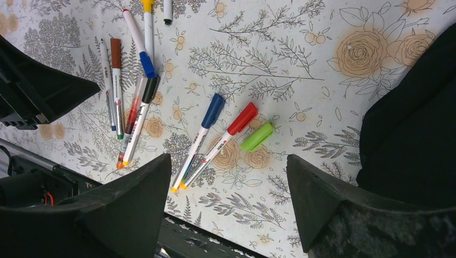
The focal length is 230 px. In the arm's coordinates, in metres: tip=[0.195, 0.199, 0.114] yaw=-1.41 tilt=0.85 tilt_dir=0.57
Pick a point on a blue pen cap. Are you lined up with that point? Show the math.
Blue pen cap: at (217, 103)
Spot straight below the gripper: (273, 136)
Offset right in the picture ~ -0.061 m
Offset up in the picture ~ 0.035 m
Picture right, in the arm's axes = (cos(yaw), sin(yaw)) = (cos(-1.41), sin(-1.41)) = (0.160, -0.987)
Picture up, in the arm's axes = (-sin(yaw), cos(yaw)) = (0.987, 0.160)
Move = offset right * picture right + offset up * picture up = -0.061 * (0.160, -0.987) + 0.035 * (0.987, 0.160) = (0.025, 0.066) m
Goal = tip + move = (0.195, 0.199) + (0.025, 0.066) = (0.220, 0.265) m
Length of the move = sqrt(0.025**2 + 0.066**2) = 0.071 m
Lined up (within 0.02 m)? 0.071 >= 0.02, so no
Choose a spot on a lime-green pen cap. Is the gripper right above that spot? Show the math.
Lime-green pen cap: at (263, 133)
Spot straight below the gripper: (273, 136)
Offset right in the picture ~ -0.007 m
Offset up in the picture ~ 0.005 m
Picture right, in the arm's axes = (cos(yaw), sin(yaw)) = (cos(-1.41), sin(-1.41)) = (0.160, -0.987)
Picture up, in the arm's axes = (-sin(yaw), cos(yaw)) = (0.987, 0.160)
Move = offset right * picture right + offset up * picture up = -0.007 * (0.160, -0.987) + 0.005 * (0.987, 0.160) = (0.004, 0.008) m
Goal = tip + move = (0.195, 0.199) + (0.004, 0.008) = (0.199, 0.207) m
Length of the move = sqrt(0.004**2 + 0.008**2) = 0.009 m
Lined up (within 0.02 m)? 0.009 < 0.02, so yes
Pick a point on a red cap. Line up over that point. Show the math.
Red cap: at (249, 113)
Spot straight below the gripper: (273, 136)
Offset right in the picture ~ -0.023 m
Offset up in the picture ~ 0.026 m
Picture right, in the arm's axes = (cos(yaw), sin(yaw)) = (cos(-1.41), sin(-1.41)) = (0.160, -0.987)
Picture up, in the arm's axes = (-sin(yaw), cos(yaw)) = (0.987, 0.160)
Move = offset right * picture right + offset up * picture up = -0.023 * (0.160, -0.987) + 0.026 * (0.987, 0.160) = (0.022, 0.027) m
Goal = tip + move = (0.195, 0.199) + (0.022, 0.027) = (0.217, 0.226) m
Length of the move = sqrt(0.022**2 + 0.027**2) = 0.035 m
Lined up already (within 0.02 m)? 0.035 >= 0.02, so no
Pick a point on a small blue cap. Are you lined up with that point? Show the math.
Small blue cap: at (148, 65)
Spot straight below the gripper: (273, 136)
Offset right in the picture ~ -0.149 m
Offset up in the picture ~ 0.081 m
Picture right, in the arm's axes = (cos(yaw), sin(yaw)) = (cos(-1.41), sin(-1.41)) = (0.160, -0.987)
Picture up, in the arm's axes = (-sin(yaw), cos(yaw)) = (0.987, 0.160)
Move = offset right * picture right + offset up * picture up = -0.149 * (0.160, -0.987) + 0.081 * (0.987, 0.160) = (0.056, 0.160) m
Goal = tip + move = (0.195, 0.199) + (0.056, 0.160) = (0.251, 0.359) m
Length of the move = sqrt(0.056**2 + 0.160**2) = 0.170 m
Lined up (within 0.02 m)? 0.170 >= 0.02, so no
